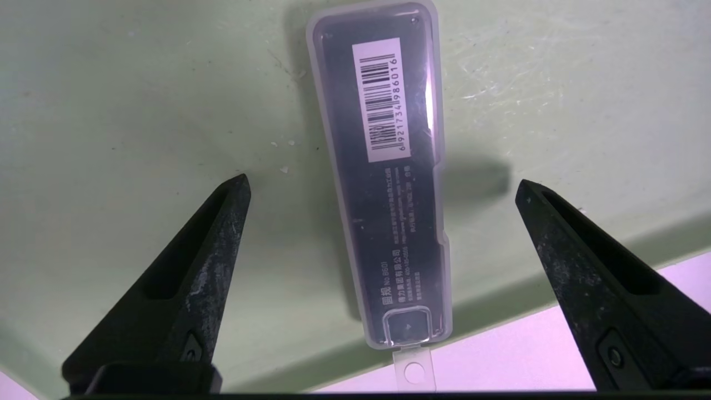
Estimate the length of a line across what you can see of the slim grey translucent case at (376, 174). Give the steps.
Real size ≈ 3.4 cm
Endpoints: (335, 179), (441, 168)
Size in the image = √((441 − 335)² + (179 − 168)²) = 107 px
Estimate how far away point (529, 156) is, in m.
0.13
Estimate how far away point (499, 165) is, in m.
0.13
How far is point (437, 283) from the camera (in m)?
0.13
